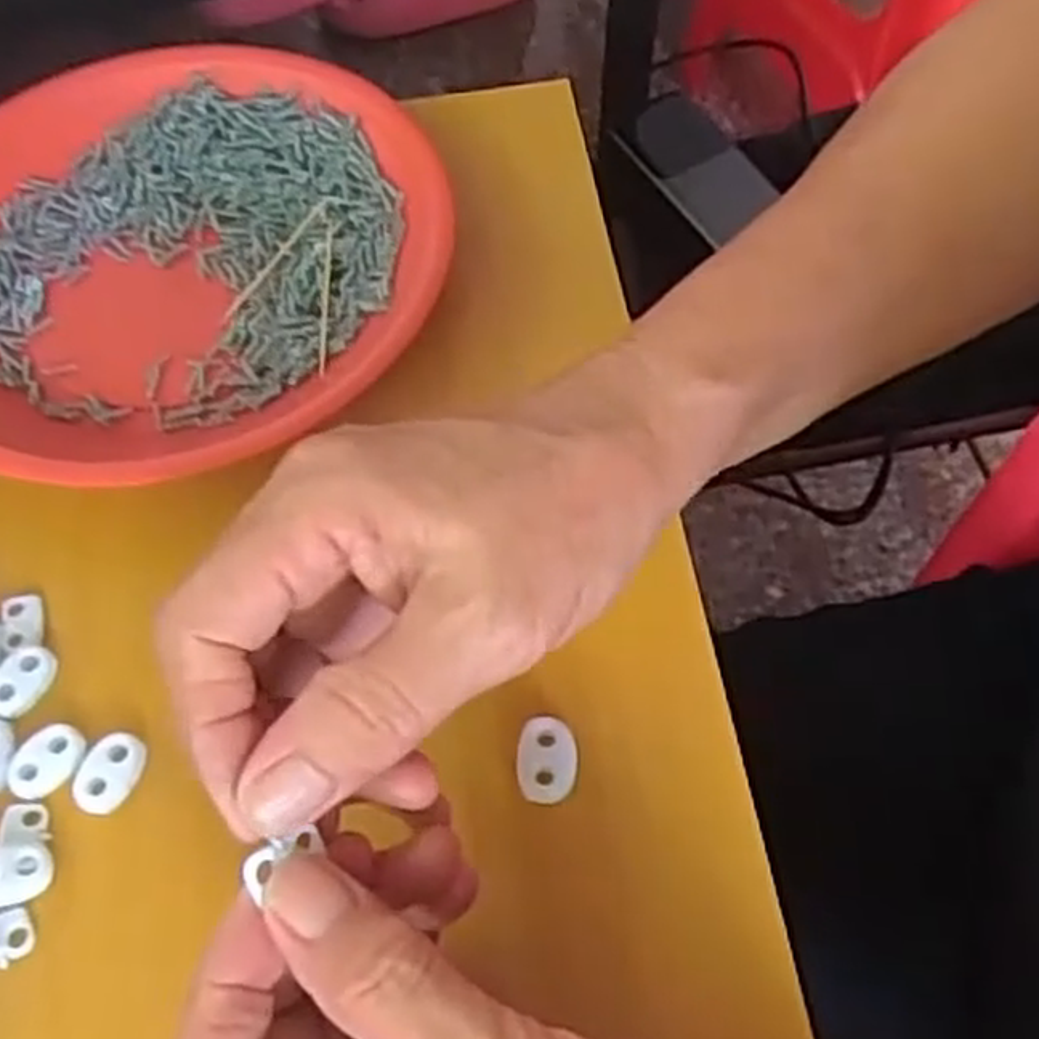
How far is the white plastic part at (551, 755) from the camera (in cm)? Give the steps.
Edges: (547, 715), (547, 806)
Actual size ≈ 2.4 cm
Apparent size = 806 − 715 = 91 px
Focal length ≈ 1170 px
Distance from the camera = focal length × actual size ÷ apparent size = 1170 × 2.4 ÷ 91 = 30.9 cm
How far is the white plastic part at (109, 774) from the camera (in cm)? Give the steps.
Edges: (132, 734), (86, 814)
Actual size ≈ 2.5 cm
Apparent size = √((132 − 86)² + (814 − 734)²) = 92 px
Distance from the camera = focal length × actual size ÷ apparent size = 1170 × 2.5 ÷ 92 = 31.8 cm
